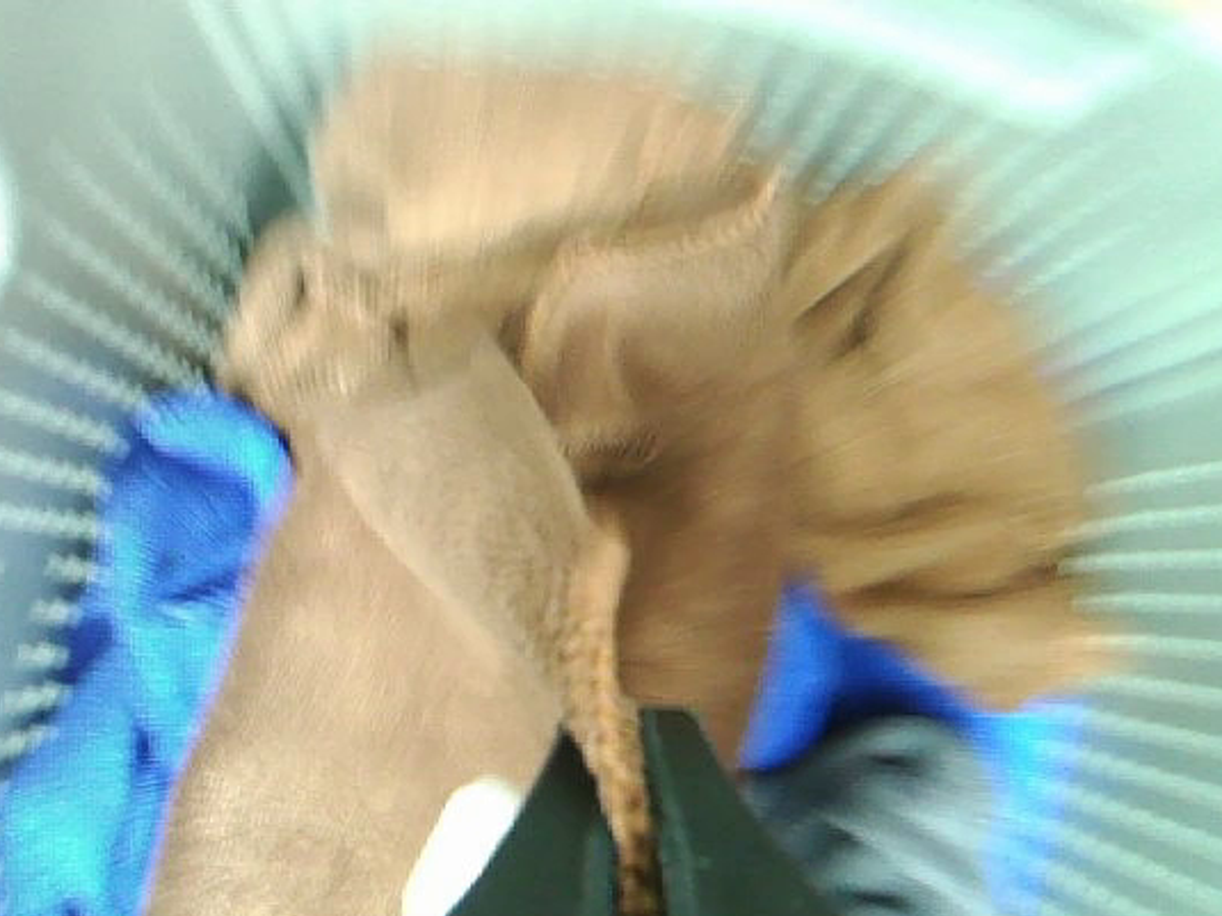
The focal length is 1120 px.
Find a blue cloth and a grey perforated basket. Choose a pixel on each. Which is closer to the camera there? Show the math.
Blue cloth: at (202, 473), depth ≈ 29.4 cm
Grey perforated basket: at (1156, 199), depth ≈ 25.4 cm
Comparison: 25.4 < 29.4
Closer: grey perforated basket
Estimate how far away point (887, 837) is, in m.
0.312
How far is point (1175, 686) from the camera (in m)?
0.257
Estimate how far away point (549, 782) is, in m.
0.099
